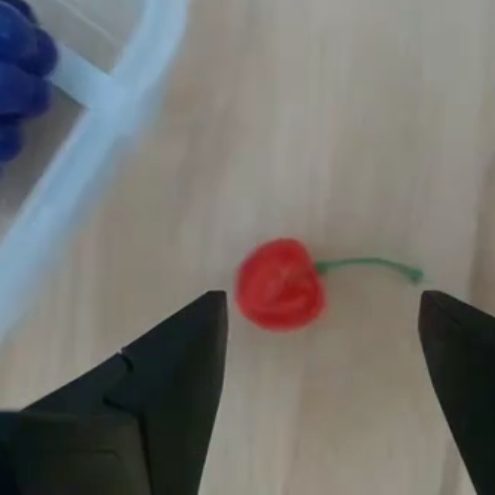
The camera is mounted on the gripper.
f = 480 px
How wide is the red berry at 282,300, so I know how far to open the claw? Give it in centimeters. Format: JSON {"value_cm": 2.3}
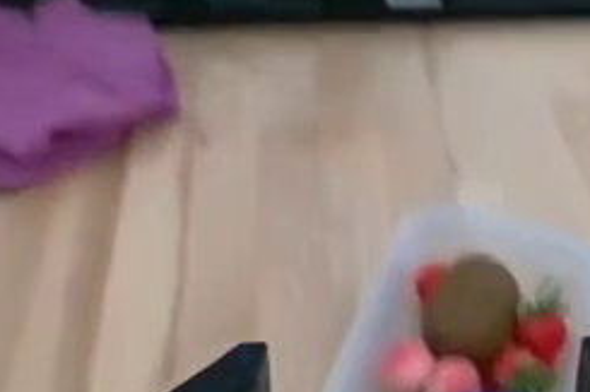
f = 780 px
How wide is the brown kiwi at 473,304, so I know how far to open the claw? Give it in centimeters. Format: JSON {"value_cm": 4.9}
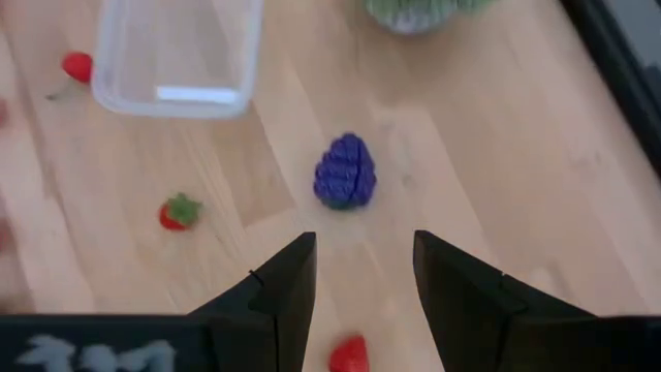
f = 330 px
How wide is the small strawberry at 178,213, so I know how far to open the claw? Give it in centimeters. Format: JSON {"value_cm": 2.8}
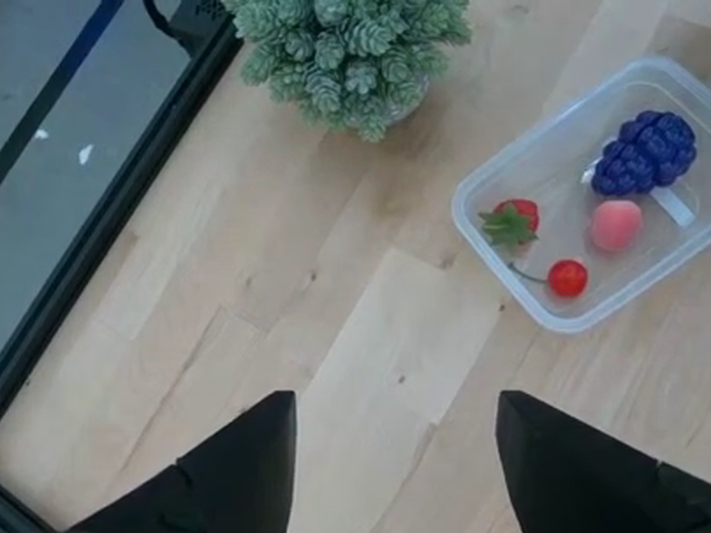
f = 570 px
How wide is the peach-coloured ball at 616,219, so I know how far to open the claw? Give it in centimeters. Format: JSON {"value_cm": 3.0}
